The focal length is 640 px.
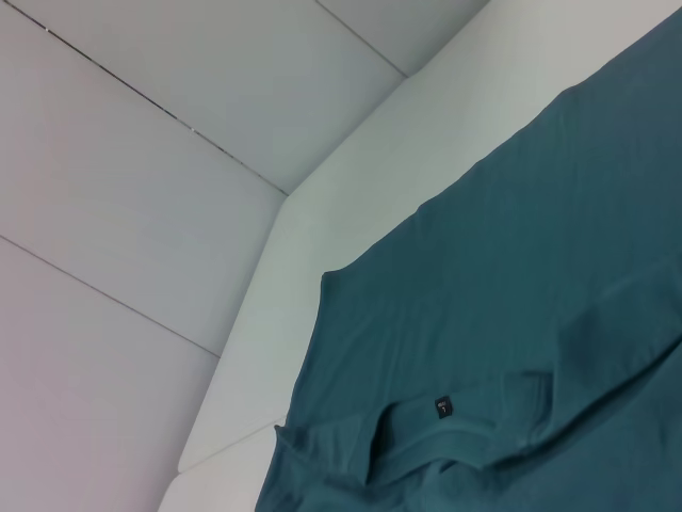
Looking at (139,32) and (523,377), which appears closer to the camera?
(523,377)

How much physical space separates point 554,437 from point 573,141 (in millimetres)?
267

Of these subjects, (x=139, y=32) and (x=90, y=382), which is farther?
(x=139, y=32)

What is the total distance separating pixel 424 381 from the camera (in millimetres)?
525

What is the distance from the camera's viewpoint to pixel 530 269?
0.49 m

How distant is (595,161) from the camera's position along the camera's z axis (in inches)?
19.51

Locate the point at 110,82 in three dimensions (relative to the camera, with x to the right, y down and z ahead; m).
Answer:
(-0.436, -0.324, 1.199)

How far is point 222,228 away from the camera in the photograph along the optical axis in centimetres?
122.7

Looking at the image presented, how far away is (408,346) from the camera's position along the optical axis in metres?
0.58

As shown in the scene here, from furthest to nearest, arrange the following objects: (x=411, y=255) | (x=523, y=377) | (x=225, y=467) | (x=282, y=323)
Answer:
(x=282, y=323) → (x=225, y=467) → (x=411, y=255) → (x=523, y=377)

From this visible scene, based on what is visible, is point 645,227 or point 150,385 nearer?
point 645,227

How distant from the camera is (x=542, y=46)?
69.2 centimetres

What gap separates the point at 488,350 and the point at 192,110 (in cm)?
91.3

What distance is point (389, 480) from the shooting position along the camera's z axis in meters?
0.49

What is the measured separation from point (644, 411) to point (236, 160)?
107.5cm

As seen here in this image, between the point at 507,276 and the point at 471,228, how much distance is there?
10.2 centimetres

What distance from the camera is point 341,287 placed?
79.5cm

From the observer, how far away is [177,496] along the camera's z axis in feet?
2.89

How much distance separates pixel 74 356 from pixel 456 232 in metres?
0.65

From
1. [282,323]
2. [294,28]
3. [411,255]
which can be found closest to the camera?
[411,255]

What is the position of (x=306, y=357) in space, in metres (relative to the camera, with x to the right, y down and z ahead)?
(-0.047, 0.115, 0.745)

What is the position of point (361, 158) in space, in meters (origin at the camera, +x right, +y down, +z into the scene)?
(0.023, -0.162, 1.040)

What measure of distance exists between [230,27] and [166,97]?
221 millimetres
